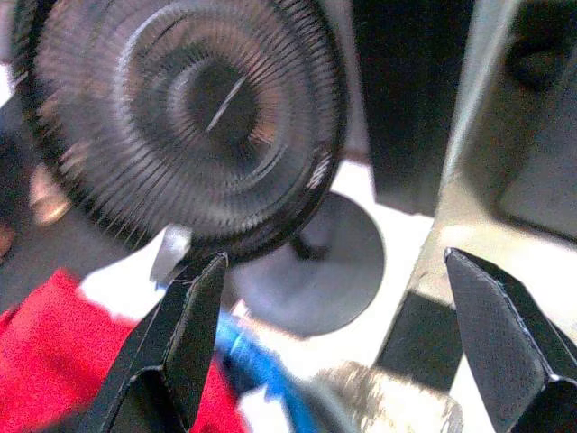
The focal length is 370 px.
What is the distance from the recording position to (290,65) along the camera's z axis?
393 millimetres

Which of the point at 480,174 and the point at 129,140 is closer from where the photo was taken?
the point at 129,140

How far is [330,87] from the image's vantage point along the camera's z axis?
1.342 ft

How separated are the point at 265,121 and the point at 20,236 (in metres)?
1.010

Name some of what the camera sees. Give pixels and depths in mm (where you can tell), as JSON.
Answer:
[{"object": "floor fan", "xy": [188, 116], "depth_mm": 377}, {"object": "red garment", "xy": [44, 362]}]

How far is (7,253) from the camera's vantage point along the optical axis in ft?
3.429

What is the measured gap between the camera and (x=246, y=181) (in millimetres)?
419

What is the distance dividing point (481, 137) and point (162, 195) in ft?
2.617

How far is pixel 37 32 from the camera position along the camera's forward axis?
0.989ft

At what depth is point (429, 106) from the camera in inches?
19.31

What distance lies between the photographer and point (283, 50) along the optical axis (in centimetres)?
38.3

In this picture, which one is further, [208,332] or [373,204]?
[373,204]

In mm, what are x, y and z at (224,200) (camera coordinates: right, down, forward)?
(-75, -19, 409)

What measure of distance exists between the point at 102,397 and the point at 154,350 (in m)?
0.012

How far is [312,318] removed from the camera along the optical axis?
0.707m

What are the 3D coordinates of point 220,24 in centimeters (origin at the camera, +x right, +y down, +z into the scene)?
(-7.0, -19.0, 35.8)

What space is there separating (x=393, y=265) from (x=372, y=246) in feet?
0.178

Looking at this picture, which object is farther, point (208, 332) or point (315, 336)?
point (315, 336)
